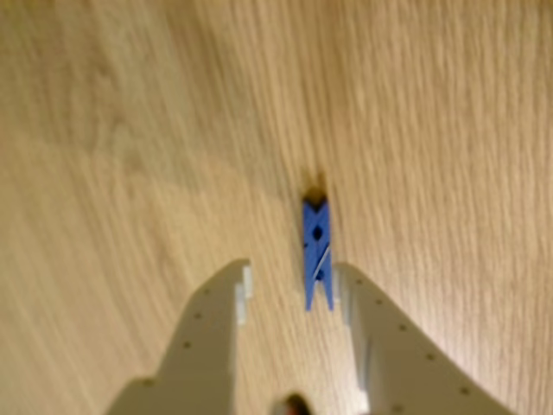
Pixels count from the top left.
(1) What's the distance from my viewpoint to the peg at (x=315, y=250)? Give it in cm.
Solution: 15.2 centimeters
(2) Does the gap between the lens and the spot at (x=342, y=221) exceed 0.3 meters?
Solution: no
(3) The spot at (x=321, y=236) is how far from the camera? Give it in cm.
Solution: 15.0 centimeters
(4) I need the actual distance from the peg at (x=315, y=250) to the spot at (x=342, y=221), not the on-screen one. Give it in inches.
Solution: 0.6 inches
